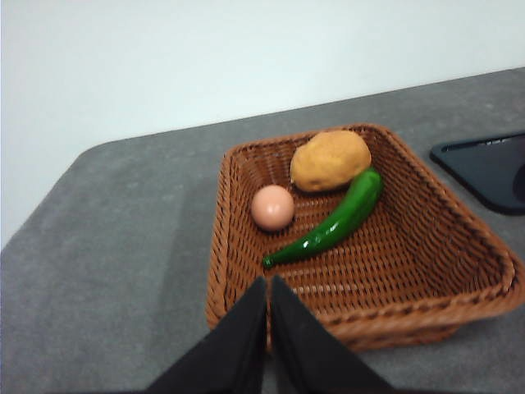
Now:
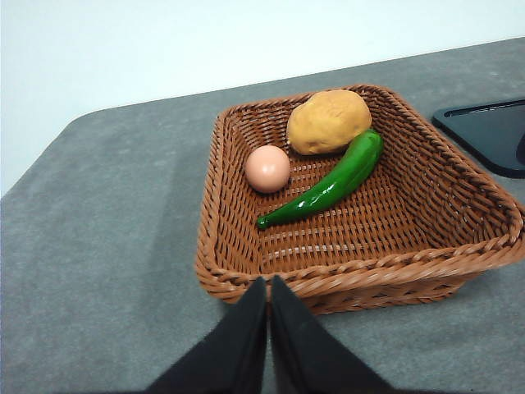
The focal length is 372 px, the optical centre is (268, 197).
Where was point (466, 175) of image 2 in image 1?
[461, 220]
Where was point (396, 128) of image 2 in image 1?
[395, 168]
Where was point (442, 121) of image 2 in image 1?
[440, 156]
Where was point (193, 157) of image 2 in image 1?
[199, 191]
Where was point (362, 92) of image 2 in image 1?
[361, 131]
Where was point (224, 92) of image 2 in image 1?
[228, 124]
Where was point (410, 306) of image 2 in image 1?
[411, 347]
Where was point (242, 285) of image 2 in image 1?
hidden
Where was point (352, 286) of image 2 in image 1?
[356, 335]
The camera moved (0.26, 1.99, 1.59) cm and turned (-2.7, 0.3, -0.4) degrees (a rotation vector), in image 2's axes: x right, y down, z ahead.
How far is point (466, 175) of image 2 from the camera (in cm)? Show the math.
In image 1: (461, 220)
Lens distortion: small
Corrected for the turn = (461, 220) rotated by (2.7, -0.3, 0.4) degrees = (458, 204)
Parallax in y = 204 - 175 = 29 px
Pixels from centre = 204 - 197 = 7 px
Depth = (focal length * move down - pixels from centre * move ahead) / parallax = (372 * 1.99 - 7 * 1.59) / 29 = (740.28 - 11.13) / 29 = 729.15 / 29 = 25.1 cm
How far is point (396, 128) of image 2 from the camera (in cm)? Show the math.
In image 1: (395, 168)
Lens distortion: small
Corrected for the turn = (395, 168) rotated by (2.7, -0.3, 0.4) degrees = (394, 151)
Parallax in y = 151 - 128 = 23 px
Pixels from centre = 151 - 197 = -46 px
Depth = (focal length * move down - pixels from centre * move ahead) / parallax = (372 * 1.99 - (-46) * 1.59) / 23 = (740.28 - (-73.14)) / 23 = 813.42 / 23 = 35.4 cm
